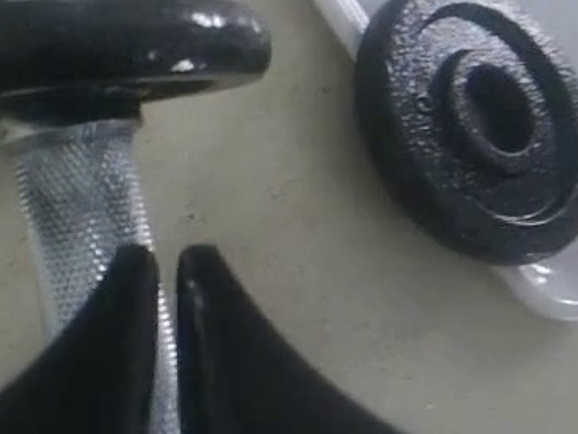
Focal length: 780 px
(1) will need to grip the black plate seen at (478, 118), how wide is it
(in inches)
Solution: 3.6
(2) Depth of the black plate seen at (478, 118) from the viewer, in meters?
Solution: 0.241
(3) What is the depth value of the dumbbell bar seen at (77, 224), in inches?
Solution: 6.0
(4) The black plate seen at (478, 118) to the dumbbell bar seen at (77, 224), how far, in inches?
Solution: 5.7
